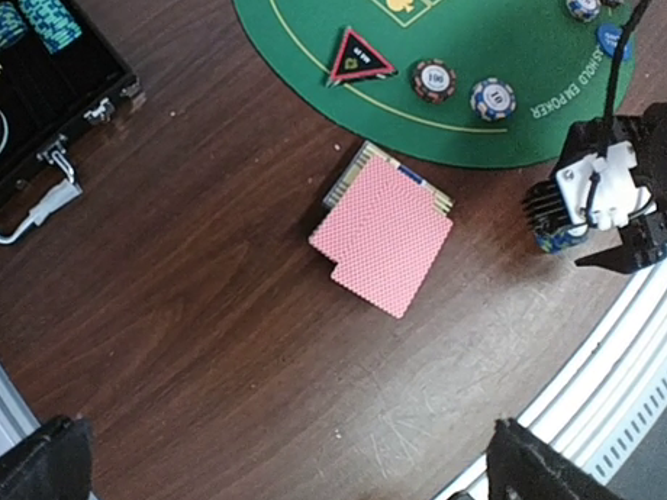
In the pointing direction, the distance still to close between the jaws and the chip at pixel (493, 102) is 356 millimetres.
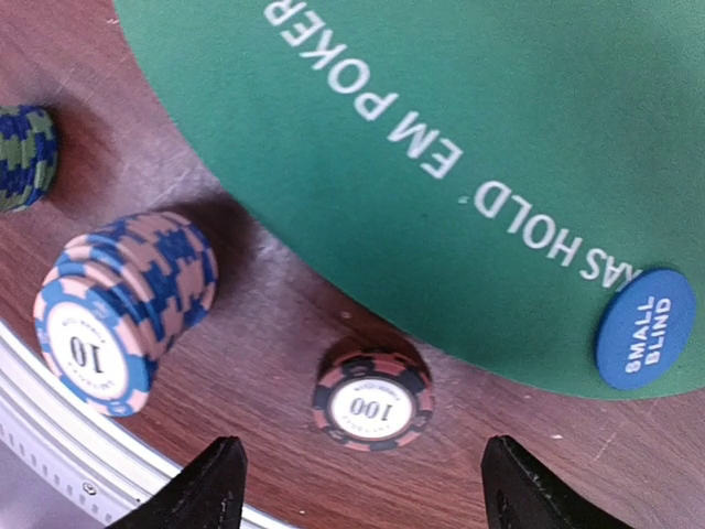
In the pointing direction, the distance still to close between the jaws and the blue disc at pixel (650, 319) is 26 millimetres.
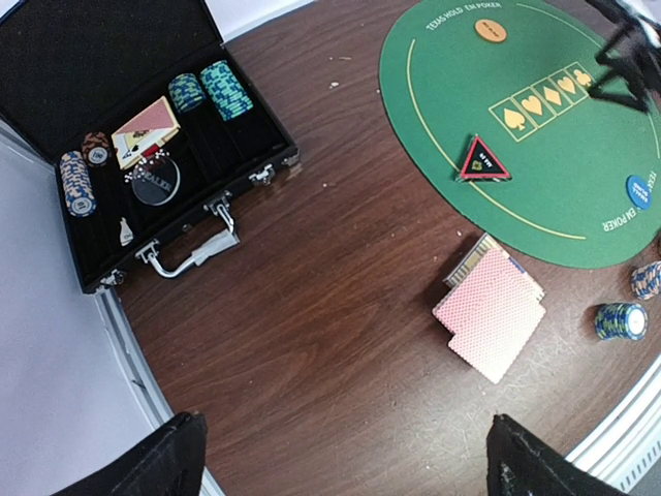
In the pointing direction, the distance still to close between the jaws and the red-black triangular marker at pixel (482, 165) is 305 millimetres.
